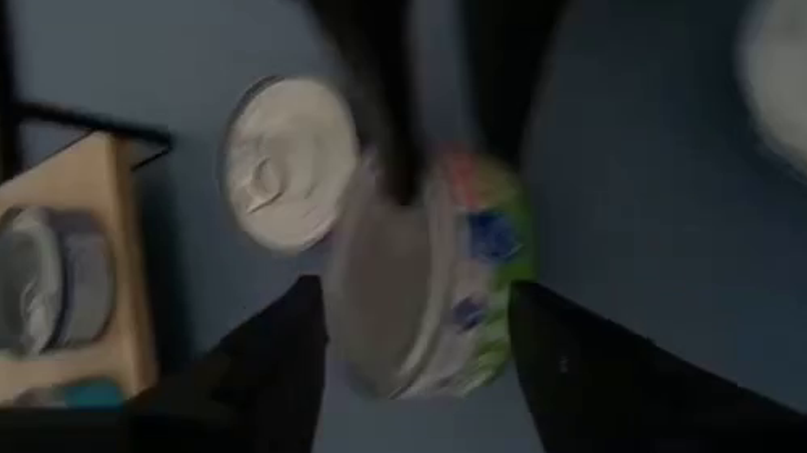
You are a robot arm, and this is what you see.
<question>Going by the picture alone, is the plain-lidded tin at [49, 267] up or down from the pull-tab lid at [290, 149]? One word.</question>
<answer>Down</answer>
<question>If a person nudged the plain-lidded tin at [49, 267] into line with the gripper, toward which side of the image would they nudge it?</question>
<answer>Right</answer>
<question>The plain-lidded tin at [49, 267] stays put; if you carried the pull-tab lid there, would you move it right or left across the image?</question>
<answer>Left</answer>
